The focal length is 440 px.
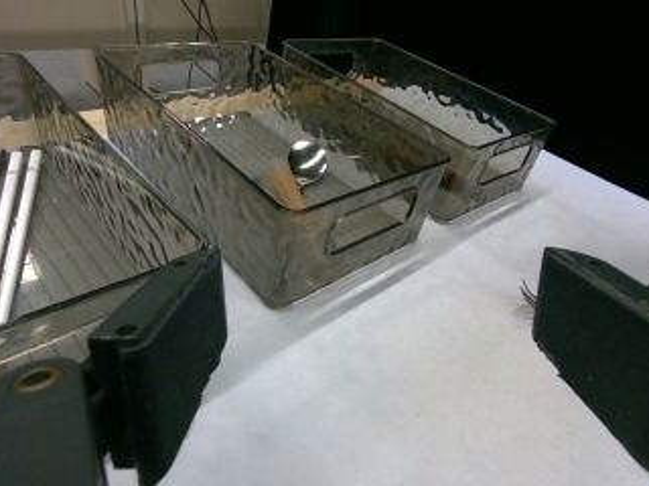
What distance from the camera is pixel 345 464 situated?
0.679 feet

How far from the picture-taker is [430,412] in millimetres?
236

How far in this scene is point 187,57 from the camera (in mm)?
411

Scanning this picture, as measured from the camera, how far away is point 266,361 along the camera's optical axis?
24.6 centimetres

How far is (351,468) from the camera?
206 mm

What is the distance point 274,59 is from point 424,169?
0.729 feet

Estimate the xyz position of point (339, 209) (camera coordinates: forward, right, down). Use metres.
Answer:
(0.250, 0.009, -0.019)

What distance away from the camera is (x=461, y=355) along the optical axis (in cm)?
27.1

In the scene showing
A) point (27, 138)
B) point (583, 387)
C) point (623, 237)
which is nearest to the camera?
point (583, 387)

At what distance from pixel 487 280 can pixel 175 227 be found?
234mm

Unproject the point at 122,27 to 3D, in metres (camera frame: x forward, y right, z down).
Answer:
(1.205, -0.541, -0.581)

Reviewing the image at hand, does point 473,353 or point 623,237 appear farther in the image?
point 623,237

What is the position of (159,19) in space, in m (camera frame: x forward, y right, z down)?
(1.279, -0.472, -0.642)

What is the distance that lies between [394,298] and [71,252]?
210 mm

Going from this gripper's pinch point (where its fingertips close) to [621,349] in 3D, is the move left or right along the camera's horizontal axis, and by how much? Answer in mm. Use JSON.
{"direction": "right", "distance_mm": 35}

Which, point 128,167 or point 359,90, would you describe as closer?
point 128,167

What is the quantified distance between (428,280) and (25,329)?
0.810 ft

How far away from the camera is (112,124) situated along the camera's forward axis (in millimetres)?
382

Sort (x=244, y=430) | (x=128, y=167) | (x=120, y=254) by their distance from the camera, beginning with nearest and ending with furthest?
(x=244, y=430) → (x=128, y=167) → (x=120, y=254)

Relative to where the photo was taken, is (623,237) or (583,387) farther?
(623,237)

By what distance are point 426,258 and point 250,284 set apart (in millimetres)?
142

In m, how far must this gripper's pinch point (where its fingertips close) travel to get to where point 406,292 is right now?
0.203

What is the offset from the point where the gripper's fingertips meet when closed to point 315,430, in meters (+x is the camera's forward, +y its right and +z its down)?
(0.105, -0.020, 0.086)

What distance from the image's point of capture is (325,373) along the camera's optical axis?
9.66 inches

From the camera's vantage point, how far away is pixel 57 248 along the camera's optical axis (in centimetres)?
28.4

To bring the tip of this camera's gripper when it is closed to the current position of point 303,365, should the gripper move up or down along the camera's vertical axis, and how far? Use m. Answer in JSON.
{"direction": "down", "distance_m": 0.061}

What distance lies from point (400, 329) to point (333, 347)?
0.048 m
